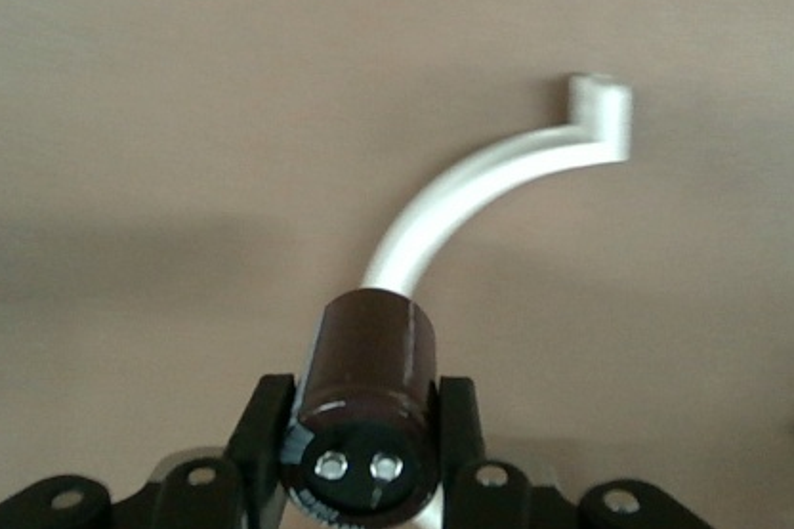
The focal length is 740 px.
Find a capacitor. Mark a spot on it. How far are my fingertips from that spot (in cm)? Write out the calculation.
Where the fingertips would meet: pixel (364, 446), depth ≈ 16.4 cm
Capacitor: pixel (359, 459), depth ≈ 13.7 cm
Ahead = object depth − fingertip depth = 13.7 − 16.4 = -2.7 cm
Right of the fingertips ≈ 0.1 cm
Down from the fingertips ≈ -0.8 cm
Distance = √(ahead² + right² + down²) = √((-2.7)² + 0.1² + (-0.8)²) = 2.8 cm
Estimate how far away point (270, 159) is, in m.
0.25
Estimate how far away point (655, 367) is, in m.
0.28
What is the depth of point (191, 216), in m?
0.25
